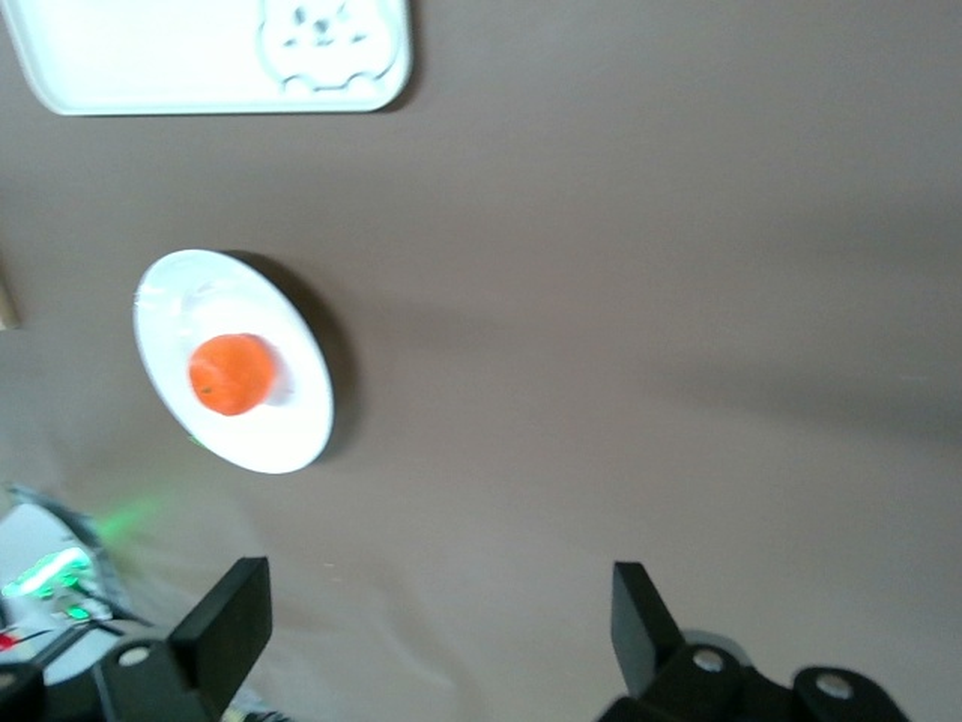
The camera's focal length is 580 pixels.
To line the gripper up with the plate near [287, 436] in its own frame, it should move 173 mm to the left and 55 mm down.
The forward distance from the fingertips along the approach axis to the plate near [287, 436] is 388 mm.
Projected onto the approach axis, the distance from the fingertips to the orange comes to 344 mm.
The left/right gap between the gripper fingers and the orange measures 206 mm to the left.
